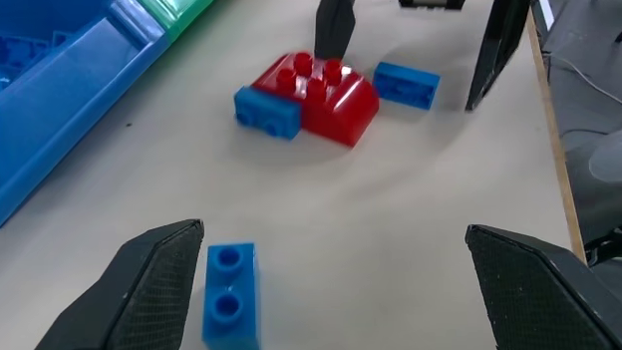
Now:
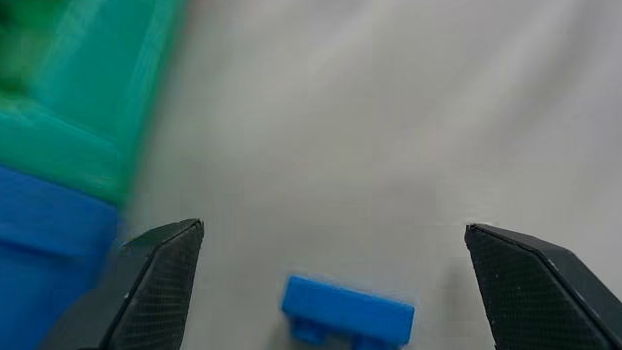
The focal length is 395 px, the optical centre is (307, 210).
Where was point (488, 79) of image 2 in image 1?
[410, 47]
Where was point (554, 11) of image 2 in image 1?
[464, 26]
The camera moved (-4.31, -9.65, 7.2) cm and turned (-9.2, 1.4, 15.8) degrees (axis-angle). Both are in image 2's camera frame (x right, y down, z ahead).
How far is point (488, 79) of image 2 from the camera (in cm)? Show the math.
In image 1: (410, 47)
Lens distortion: small
With the camera's turn undone = (410, 47) rotated by (9.2, -1.4, -15.8) degrees = (347, -55)
Shift in x = 347 - 488 = -141 px
Pixels from centre = 347 - 307 = 40 px
Depth = (focal length · move right - pixels from centre · move ahead) / shift = (395 · (-4.31) - 40 · 7.2) / (-141) = (-1702.45 - 288) / (-141) = -1990.45 / (-141) = 14.1 cm
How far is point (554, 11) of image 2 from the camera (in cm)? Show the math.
In image 1: (464, 26)
Lens distortion: small
With the camera's turn undone = (464, 26) rotated by (9.2, -1.4, -15.8) degrees = (398, -95)
Shift in x = 398 - 554 = -156 px
Pixels from centre = 398 - 307 = 91 px
Depth = (focal length · move right - pixels from centre · move ahead) / shift = (395 · (-4.31) - 91 · 7.2) / (-156) = (-1702.45 - 655.2) / (-156) = -2357.65 / (-156) = 15.1 cm
